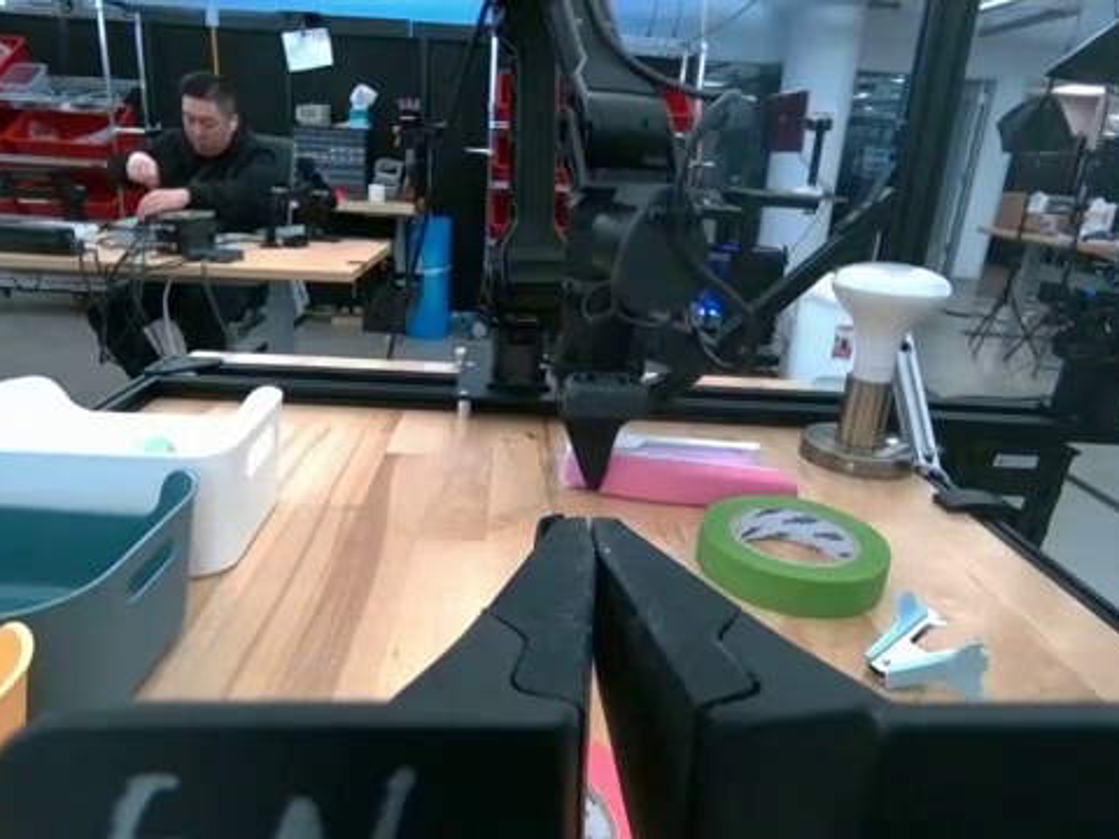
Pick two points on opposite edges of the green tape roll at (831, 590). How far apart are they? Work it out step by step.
True size ~ 11.2 cm
Opposite edges: (699, 533), (885, 579)
Size in pixels = sqrt((885 - 699)**2 + (579 - 533)**2) = 192 px
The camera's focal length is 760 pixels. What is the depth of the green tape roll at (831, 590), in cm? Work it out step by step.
Distance from the camera = focal length * true size / size in pixels = 760 * 11.2 / 192 = 44.3 cm
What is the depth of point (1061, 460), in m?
0.741
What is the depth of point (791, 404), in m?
0.788
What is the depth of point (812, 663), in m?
0.064
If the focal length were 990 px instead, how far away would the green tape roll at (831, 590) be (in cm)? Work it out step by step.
Distance from the camera = focal length * true size / size in pixels = 990 * 11.2 / 192 = 57.8 cm
